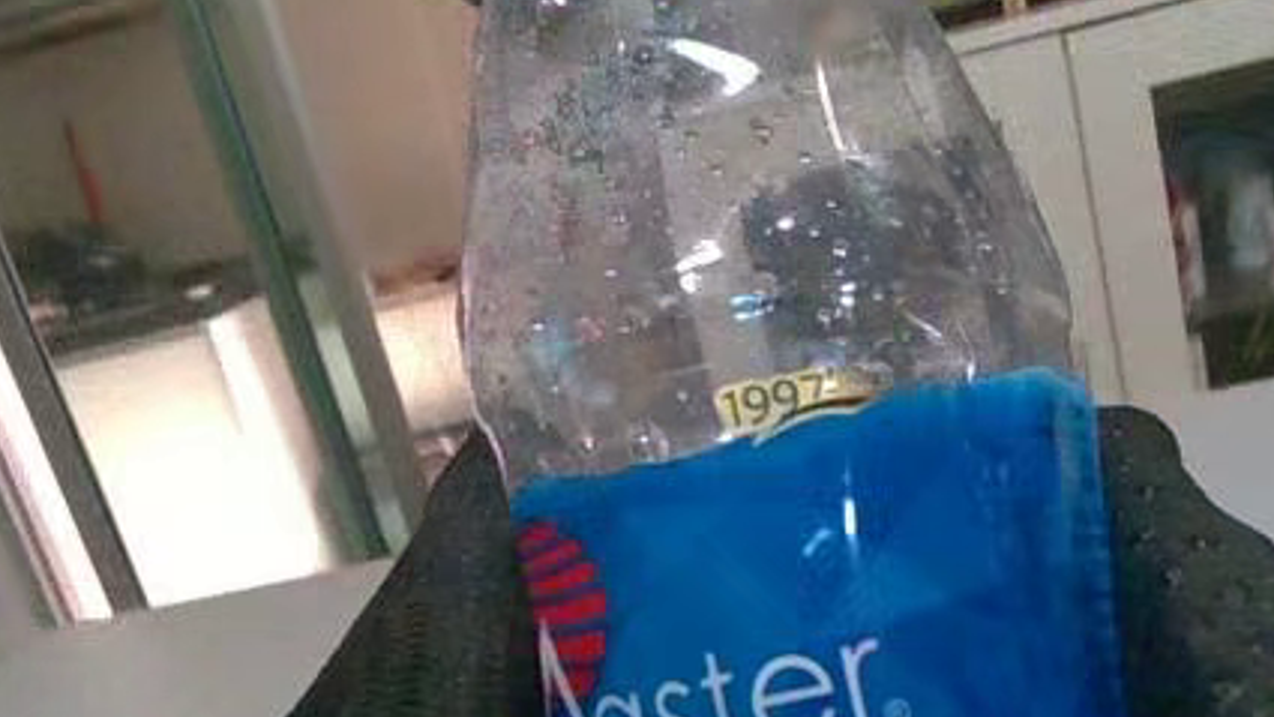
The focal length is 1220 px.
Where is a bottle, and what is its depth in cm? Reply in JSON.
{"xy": [783, 406], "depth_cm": 7.2}
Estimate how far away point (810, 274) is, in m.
0.08
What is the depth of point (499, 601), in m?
0.07
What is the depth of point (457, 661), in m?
0.07
